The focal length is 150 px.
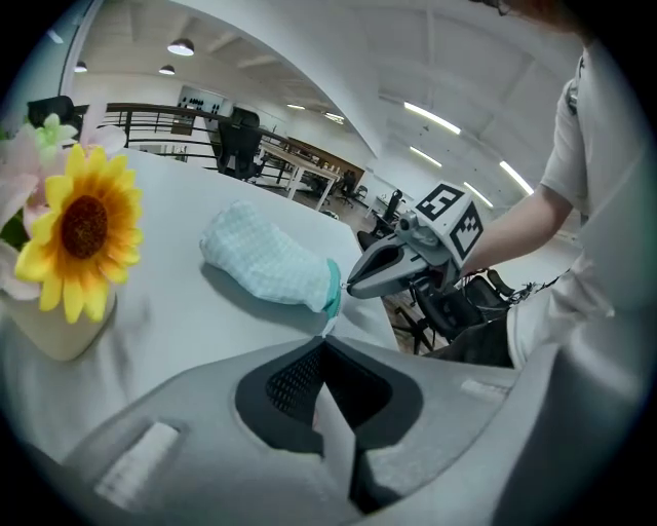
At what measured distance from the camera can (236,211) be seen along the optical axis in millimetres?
172

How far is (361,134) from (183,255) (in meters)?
5.530

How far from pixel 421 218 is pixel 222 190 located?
0.432m

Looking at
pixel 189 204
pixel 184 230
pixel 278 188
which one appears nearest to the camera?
pixel 184 230

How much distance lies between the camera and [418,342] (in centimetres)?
119.9

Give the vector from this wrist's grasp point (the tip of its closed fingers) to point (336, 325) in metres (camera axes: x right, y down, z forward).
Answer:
(0.006, 0.033, 0.088)

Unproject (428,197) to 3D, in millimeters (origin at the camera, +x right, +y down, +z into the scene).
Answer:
(140, -86, 180)

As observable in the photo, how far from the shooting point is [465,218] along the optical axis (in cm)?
13.5

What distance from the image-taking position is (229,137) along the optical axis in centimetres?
120.0

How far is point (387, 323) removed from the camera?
9.70 inches

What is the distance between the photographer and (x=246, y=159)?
146.5 centimetres

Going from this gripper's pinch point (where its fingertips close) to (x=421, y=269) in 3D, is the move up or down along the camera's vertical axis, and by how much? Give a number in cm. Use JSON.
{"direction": "up", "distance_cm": 4.3}

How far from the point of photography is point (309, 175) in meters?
3.653

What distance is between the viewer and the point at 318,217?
48.2 cm

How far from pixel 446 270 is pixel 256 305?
22.9 centimetres

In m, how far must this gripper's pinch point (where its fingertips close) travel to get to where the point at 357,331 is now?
0.112

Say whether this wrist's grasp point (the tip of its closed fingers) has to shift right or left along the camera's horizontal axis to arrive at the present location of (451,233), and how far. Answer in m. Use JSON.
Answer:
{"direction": "right", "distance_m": 0.125}

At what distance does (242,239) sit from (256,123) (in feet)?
5.965

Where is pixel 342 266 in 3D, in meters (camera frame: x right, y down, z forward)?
(0.035, 0.012, 0.322)

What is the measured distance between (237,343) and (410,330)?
1.569m

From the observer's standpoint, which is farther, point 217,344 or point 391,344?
point 391,344

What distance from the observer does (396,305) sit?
1728 mm

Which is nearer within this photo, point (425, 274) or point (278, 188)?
point (425, 274)

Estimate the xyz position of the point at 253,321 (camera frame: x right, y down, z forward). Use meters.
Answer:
(-0.077, 0.064, 0.150)

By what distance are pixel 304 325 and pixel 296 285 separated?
0.162ft

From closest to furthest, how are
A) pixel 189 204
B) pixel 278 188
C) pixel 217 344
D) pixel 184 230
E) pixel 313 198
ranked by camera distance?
pixel 217 344 → pixel 184 230 → pixel 189 204 → pixel 278 188 → pixel 313 198
